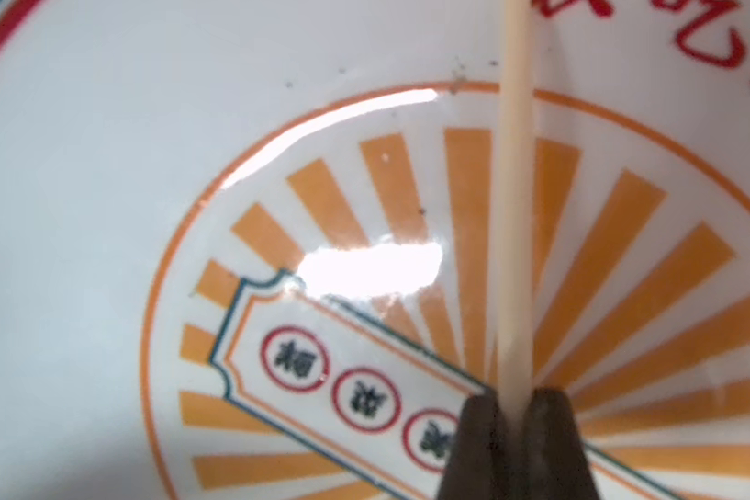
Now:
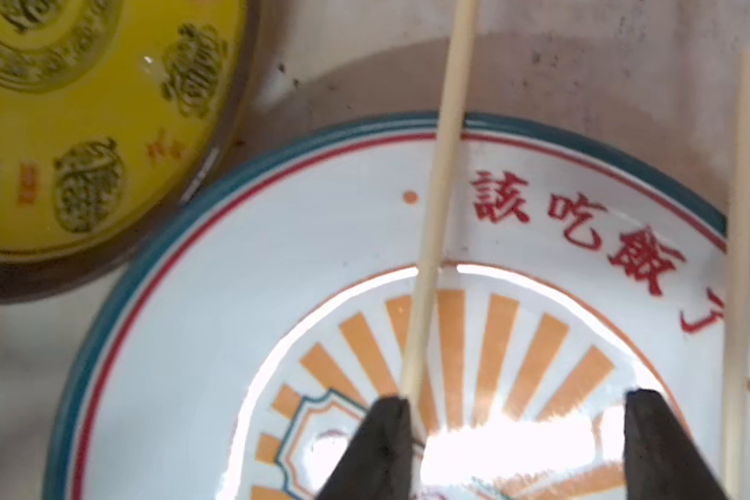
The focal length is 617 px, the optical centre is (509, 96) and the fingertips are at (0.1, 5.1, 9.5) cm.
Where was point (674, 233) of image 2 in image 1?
out of view
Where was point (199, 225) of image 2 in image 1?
out of view
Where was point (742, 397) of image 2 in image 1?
out of view
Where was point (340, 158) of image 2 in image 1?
out of view
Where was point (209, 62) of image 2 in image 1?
out of view
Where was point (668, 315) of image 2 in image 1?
out of view
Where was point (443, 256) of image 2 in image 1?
[455, 74]
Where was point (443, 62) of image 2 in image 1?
out of view
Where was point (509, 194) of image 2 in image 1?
out of view
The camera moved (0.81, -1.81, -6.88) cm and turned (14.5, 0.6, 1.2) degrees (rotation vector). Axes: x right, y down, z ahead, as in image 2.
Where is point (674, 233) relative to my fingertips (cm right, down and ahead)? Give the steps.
Match in image 1: out of view, so can't triangulate
Depth by eye: about 14.0 cm
Right of the camera: about 3.7 cm
Down from the camera: about 2.9 cm
Offset = (right, down, depth) - fingertips = (3.7, 2.9, 14.0) - (0.1, 5.1, 9.5) = (3.6, -2.2, 4.5) cm
If I closed now, would that point be between the fingertips? no
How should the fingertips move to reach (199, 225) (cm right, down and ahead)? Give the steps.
Match in image 1: out of view, so can't triangulate
Depth by eye: about 15.1 cm
Right of the camera: about -7.6 cm
Down from the camera: about 3.0 cm
Offset = (right, down, depth) - fingertips = (-7.6, 3.0, 15.1) - (0.1, 5.1, 9.5) = (-7.7, -2.1, 5.6) cm
If I closed now, would that point be between the fingertips? no
